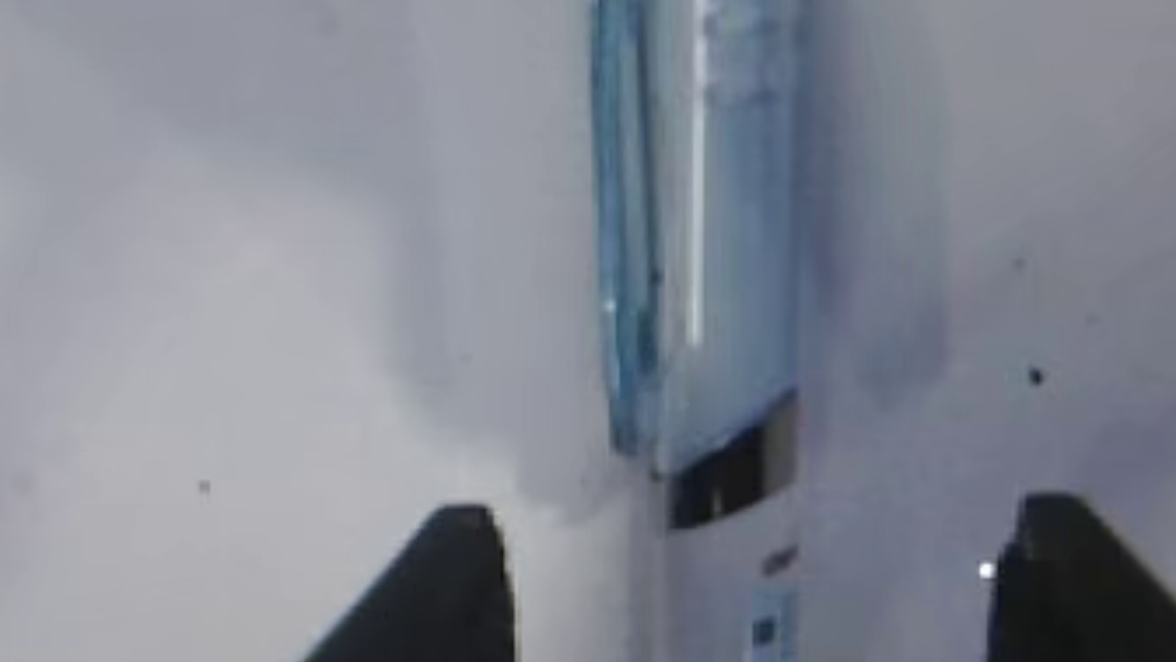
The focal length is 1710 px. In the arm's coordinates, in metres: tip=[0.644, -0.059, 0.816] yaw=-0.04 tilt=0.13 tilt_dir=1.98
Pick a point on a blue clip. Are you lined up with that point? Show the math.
Blue clip: pixel (621, 187)
Going straight down, the gripper lands at: (748, 490)
Error right in the picture ≈ -0.009 m
Error up in the picture ≈ 0.023 m
Picture right, in the arm's axes = (cos(yaw), sin(yaw)) = (cos(-0.04), sin(-0.04)) = (0.999, -0.040)
Picture up, in the arm's axes = (-sin(yaw), cos(yaw)) = (0.040, 0.999)
Move = error right · picture right + error up · picture up = -0.009 · (0.999, -0.040) + 0.023 · (0.040, 0.999) = (-0.008, 0.023) m
Goal = tip + move = (0.644, -0.059) + (-0.008, 0.023) = (0.636, -0.036) m
Length of the move = √((-0.008)² + 0.023²) = 0.024 m
Lined up (within 0.02 m)? 0.024 ≥ 0.02, so no
